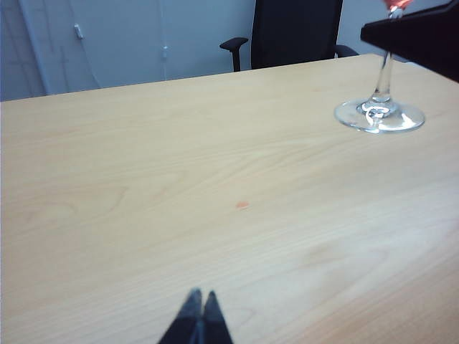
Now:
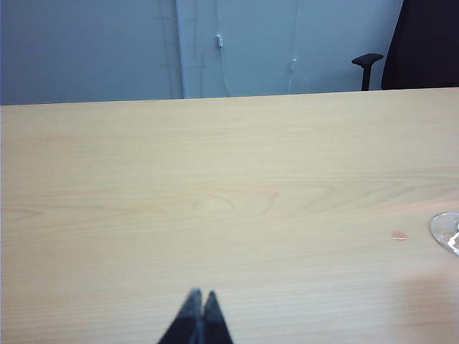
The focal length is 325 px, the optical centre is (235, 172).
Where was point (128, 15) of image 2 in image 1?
out of view
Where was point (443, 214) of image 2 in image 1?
[281, 178]
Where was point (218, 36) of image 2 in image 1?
[76, 27]
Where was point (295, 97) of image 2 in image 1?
[154, 85]
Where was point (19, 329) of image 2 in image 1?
out of view
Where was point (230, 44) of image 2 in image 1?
[91, 34]
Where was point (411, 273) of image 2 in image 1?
[250, 237]
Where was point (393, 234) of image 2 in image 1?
[237, 205]
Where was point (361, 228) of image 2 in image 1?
[209, 205]
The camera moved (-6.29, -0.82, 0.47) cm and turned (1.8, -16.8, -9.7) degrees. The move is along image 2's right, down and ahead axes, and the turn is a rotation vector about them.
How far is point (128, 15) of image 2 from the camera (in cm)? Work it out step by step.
Same point in image 1: out of view, so can't triangulate
Depth by eye ≈ 158.6 cm
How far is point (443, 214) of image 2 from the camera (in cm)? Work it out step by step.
Same point in image 1: (281, 178)
Lens distortion: small
Corrected for the turn = (281, 178) rotated by (-1.8, 16.8, 9.7) degrees = (382, 206)
Disparity in x = 382 - 443 = -61 px
Pixels from centre = 382 - 235 = 147 px
Depth = (focal length × move right - pixels from centre × move ahead) / disparity = (325 × (-6.29) - 147 × 0.47) / (-61) = (-2044.25 - 69.09) / (-61) = -2113.34 / (-61) = 34.6 cm
